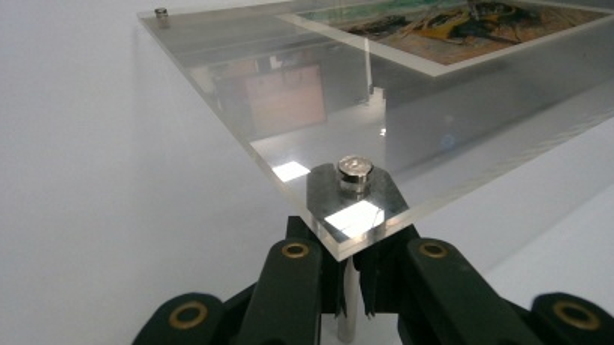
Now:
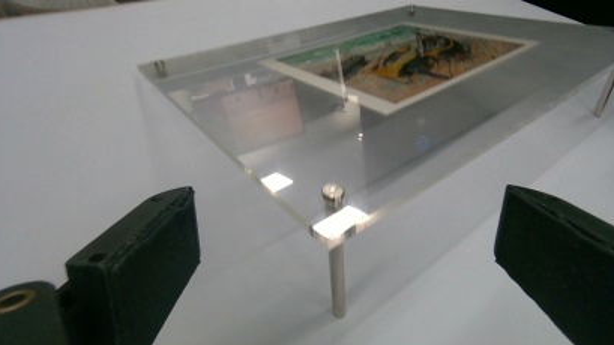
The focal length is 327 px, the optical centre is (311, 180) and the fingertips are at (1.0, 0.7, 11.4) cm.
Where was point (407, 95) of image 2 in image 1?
[462, 57]
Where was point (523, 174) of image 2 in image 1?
[585, 184]
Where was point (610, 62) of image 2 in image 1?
out of view
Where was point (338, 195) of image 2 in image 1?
[362, 173]
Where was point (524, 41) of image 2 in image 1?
[611, 10]
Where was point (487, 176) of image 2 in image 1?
[537, 184]
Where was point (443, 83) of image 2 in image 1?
[508, 48]
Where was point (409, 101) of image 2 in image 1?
[464, 64]
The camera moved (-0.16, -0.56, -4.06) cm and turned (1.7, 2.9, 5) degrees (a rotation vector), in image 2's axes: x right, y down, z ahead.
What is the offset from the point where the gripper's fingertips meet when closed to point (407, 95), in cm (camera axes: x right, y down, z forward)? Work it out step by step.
Same point in image 1: (462, 57)
Lens distortion: small
Corrected for the turn = (462, 57) rotated by (-1.7, -2.9, -5) degrees = (430, 59)
Parallax in y = 59 - 95 = -36 px
Pixels from centre = 59 - 180 = -121 px
Depth = (focal length * move down - pixels from centre * move ahead) / parallax = (327 * (-0.56) - (-121) * (-4.06)) / (-36) = (-183.12 - 491.26) / (-36) = -674.38 / (-36) = 18.7 cm
Right of the camera = (x - centre x) * depth / focal length = (407 - 311) * 18.7 / 327 = 5.5 cm
Down from the camera = (y - centre y) * depth / focal length = (95 - 180) * 18.7 / 327 = -4.9 cm
Offset = (right, down, depth) - fingertips = (5.5, -4.9, 18.7) - (1.0, 0.7, 11.4) = (4.5, -5.6, 7.3) cm
Would closing now pinch that exact spot? no
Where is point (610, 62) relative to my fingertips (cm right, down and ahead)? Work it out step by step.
Same point in image 1: out of view, so can't triangulate
Estimated depth ~ 21.4 cm
Right of the camera ~ 19.8 cm
Down from the camera ~ -7.8 cm
Offset = (right, down, depth) - fingertips = (19.8, -7.8, 21.4) - (1.0, 0.7, 11.4) = (18.8, -8.5, 10.0) cm
Would closing now pinch that exact spot? no
